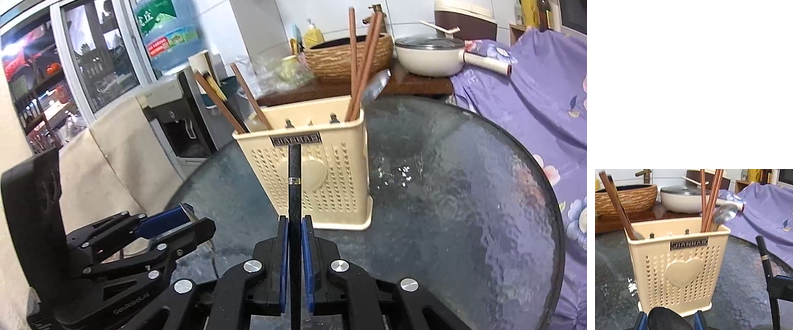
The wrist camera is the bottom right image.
camera-to-white pan at 686,199 distance: 0.823 m
line length the spot at pixel 733,257 to the white pan at 686,199: 0.451 m
straight-line distance the cream utensil holder at 682,270 to the spot at pixel 672,237: 0.054 m
